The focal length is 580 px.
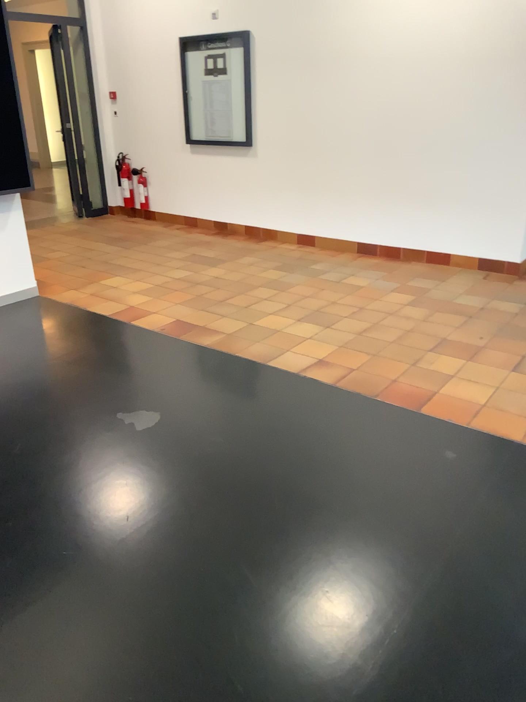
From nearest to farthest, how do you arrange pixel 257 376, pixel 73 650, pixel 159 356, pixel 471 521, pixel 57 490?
pixel 73 650
pixel 471 521
pixel 57 490
pixel 257 376
pixel 159 356

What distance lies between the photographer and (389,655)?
168 cm

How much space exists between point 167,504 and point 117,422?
0.74 meters

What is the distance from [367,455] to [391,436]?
216 millimetres

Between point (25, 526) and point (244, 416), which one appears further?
point (244, 416)

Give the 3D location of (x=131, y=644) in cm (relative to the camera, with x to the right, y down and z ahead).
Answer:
(-39, 89, 173)

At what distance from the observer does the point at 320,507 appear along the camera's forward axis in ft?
7.52

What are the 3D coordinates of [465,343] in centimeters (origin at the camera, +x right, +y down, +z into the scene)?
(133, 0, 380)

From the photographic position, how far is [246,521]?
2.22m

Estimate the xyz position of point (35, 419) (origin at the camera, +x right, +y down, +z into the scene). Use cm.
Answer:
(-115, 39, 295)

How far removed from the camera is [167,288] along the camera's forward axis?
4934 mm

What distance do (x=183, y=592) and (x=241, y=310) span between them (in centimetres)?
275

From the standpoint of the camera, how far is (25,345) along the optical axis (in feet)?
12.6

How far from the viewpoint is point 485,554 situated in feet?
6.68

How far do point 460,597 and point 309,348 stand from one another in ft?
6.77

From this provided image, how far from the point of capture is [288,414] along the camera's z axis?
2984 mm

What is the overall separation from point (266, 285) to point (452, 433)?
2.55 metres

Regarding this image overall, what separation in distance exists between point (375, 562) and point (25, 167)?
3.73m

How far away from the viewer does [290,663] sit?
5.47 feet

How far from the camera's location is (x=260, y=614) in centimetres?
182

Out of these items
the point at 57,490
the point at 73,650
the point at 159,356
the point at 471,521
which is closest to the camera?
the point at 73,650

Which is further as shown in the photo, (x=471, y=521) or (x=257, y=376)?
(x=257, y=376)

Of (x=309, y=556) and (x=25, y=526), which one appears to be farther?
(x=25, y=526)
